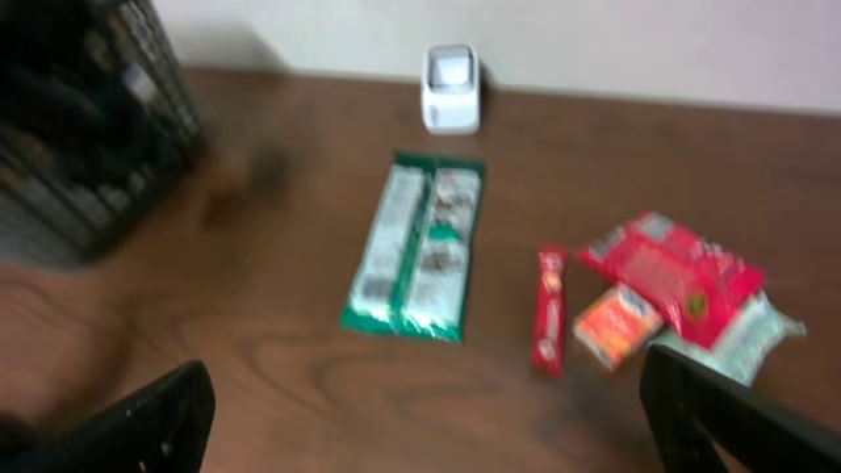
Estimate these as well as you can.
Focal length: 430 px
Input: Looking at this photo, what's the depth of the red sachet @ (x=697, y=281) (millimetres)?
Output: about 422 mm
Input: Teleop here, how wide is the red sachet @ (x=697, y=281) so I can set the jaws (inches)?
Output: about 3.4 in
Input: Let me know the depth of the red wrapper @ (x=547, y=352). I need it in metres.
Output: about 0.439 m
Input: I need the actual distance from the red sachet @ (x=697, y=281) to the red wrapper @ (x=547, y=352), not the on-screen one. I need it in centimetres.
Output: about 16.4 cm
